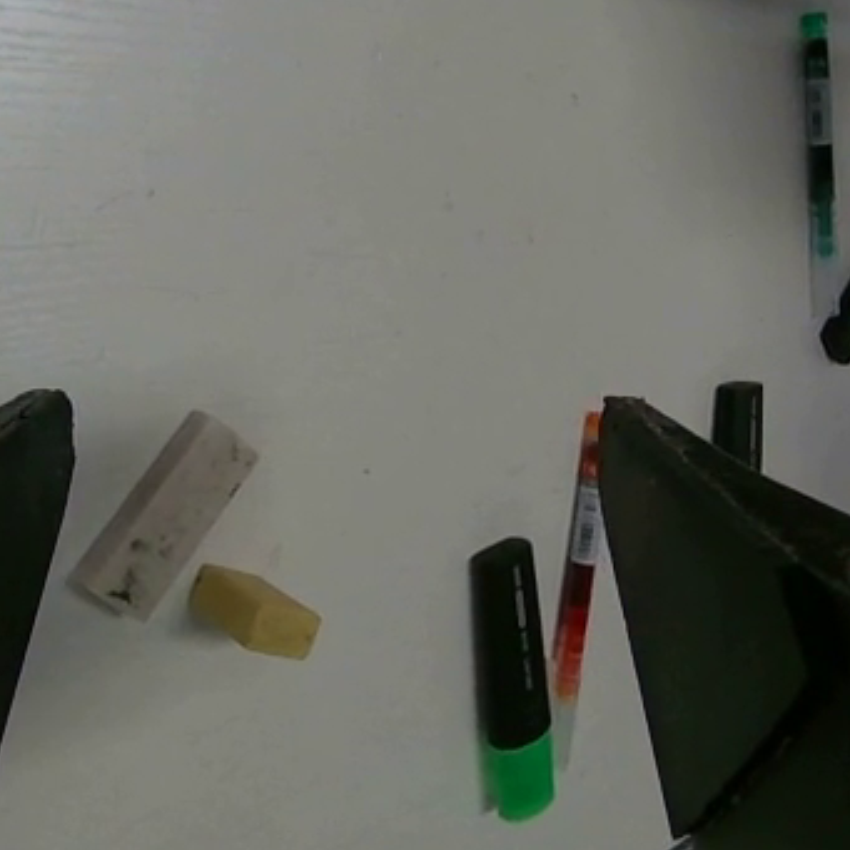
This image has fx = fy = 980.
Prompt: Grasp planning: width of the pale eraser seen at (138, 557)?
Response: Something like 2.4 centimeters.

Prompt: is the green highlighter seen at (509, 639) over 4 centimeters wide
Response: no

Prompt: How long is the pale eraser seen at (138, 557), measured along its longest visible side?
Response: Looks like 5.6 centimeters.

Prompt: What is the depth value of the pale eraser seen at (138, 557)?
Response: Maybe 25.4 centimeters.

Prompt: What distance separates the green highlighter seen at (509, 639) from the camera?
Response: Somewhere near 34.6 centimeters.

